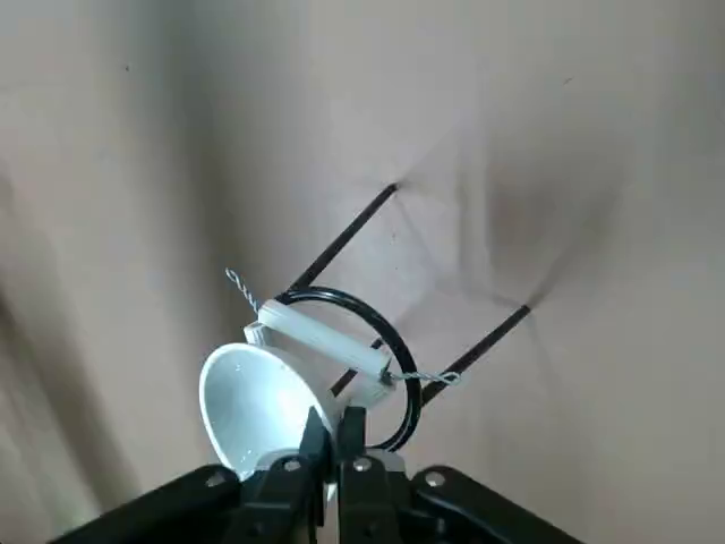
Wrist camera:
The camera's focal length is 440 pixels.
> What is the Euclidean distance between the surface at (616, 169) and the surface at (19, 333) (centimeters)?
72.6
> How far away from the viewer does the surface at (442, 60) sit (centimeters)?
24.1
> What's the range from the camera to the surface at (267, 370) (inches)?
6.4
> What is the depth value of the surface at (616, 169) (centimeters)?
22.1
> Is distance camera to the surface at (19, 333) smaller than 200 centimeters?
yes
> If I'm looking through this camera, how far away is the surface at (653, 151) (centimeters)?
21.1
